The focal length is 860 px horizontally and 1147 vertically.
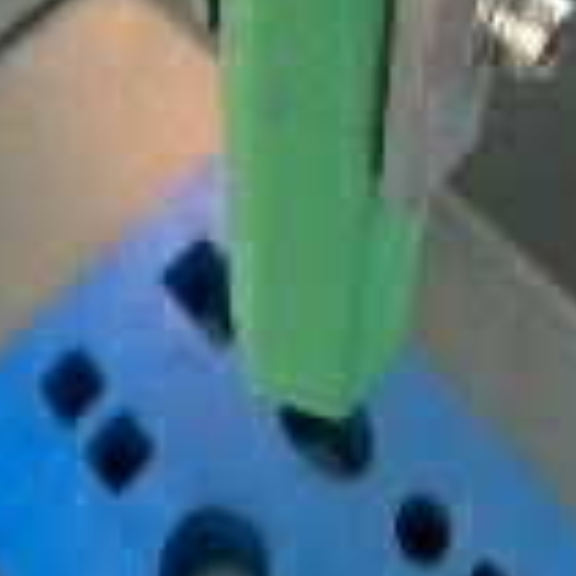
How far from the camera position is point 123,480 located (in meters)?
0.381

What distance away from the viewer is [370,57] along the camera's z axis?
4.83 inches

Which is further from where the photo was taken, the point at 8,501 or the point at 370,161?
the point at 8,501

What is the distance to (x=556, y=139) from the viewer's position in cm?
40.9

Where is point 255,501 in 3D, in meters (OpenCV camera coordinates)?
(-0.013, 0.064, 0.346)

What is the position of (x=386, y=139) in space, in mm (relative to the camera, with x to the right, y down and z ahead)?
(15, -17, 128)

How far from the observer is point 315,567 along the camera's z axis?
0.334m

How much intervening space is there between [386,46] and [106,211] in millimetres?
366

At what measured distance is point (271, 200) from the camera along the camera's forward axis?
0.478 feet

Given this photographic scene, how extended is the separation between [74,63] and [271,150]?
1.344 feet

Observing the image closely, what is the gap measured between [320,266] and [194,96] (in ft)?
1.214

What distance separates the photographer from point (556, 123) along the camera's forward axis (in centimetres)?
40.5

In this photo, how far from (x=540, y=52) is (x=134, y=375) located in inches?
11.12

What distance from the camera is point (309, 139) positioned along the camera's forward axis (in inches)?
5.32

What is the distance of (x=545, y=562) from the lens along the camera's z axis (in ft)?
1.104

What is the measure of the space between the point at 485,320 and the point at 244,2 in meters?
0.336

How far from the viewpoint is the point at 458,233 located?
18.32 inches

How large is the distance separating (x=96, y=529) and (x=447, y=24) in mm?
267

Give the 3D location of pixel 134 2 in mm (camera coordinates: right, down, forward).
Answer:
(-98, -137, 542)
